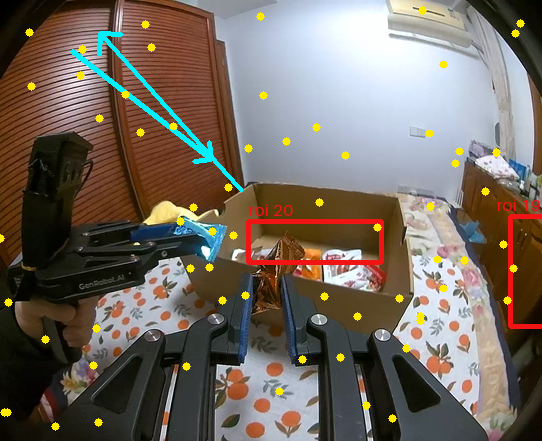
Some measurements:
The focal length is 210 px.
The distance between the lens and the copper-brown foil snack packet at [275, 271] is 12.6 cm.
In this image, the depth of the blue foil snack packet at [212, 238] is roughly 18.7 cm.
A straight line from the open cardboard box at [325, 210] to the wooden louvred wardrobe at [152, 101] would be 92.2 cm long.
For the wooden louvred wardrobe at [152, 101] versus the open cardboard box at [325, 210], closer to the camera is the open cardboard box.
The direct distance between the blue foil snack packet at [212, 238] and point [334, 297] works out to 12.9 cm.
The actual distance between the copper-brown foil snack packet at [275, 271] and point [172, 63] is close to 119.3 cm.
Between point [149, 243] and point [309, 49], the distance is 223.7 cm.
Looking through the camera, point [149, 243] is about 14.3 cm away.
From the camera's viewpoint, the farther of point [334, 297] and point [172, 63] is point [172, 63].
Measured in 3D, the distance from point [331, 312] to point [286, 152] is 215.9 cm.
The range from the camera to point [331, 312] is 19.9 cm.
